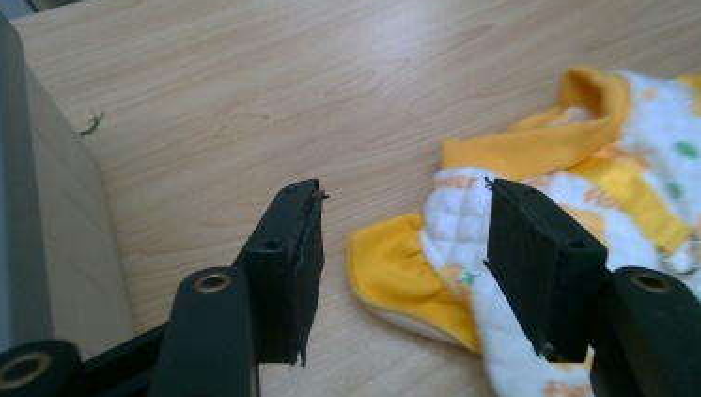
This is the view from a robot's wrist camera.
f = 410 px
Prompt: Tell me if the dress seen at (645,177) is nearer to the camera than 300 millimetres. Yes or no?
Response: yes

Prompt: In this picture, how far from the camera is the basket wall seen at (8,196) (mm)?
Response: 103 millimetres from the camera.

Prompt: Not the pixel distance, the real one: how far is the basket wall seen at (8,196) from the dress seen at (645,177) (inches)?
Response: Estimated: 9.2 inches.

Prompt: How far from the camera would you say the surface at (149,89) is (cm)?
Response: About 25.8 centimetres.

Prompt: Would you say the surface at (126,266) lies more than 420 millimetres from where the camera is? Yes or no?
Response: no

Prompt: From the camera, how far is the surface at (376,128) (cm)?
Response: About 23.2 centimetres.

